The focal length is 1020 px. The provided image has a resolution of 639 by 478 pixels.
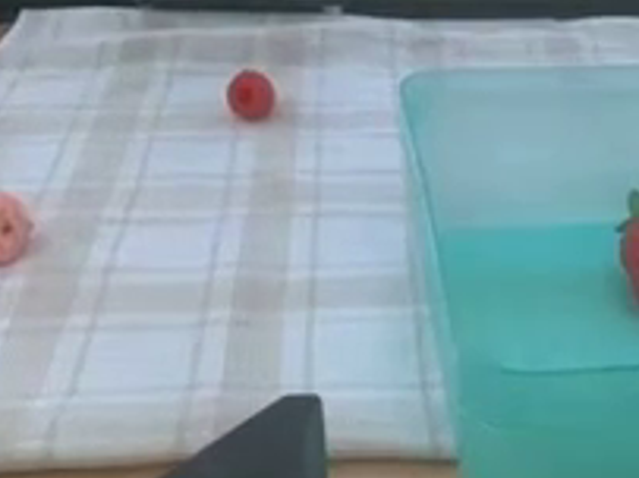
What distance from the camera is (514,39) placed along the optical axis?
1.934 feet

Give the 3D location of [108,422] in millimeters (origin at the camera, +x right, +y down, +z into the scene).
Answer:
(-66, 59, 334)

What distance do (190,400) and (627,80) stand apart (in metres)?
0.213

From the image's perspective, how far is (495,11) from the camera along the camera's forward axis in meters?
0.625

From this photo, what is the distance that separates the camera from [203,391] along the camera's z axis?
346 millimetres

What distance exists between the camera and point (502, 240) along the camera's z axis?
42.0 cm

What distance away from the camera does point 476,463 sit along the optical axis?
0.923 ft

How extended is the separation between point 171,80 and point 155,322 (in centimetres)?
20.9

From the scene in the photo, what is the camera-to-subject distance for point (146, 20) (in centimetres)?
61.0

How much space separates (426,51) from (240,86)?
0.124 meters

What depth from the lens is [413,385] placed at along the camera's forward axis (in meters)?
0.344

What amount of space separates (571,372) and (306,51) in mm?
369

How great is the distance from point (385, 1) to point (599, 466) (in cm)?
41.3

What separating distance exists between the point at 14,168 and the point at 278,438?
1.354 feet

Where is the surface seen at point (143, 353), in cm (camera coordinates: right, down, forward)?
(-6.0, 4.1, 36.6)

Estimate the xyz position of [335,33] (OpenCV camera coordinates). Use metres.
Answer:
(0.011, -0.117, 0.596)

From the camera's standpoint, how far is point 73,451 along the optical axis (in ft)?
1.065

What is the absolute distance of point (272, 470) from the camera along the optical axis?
8.9 centimetres
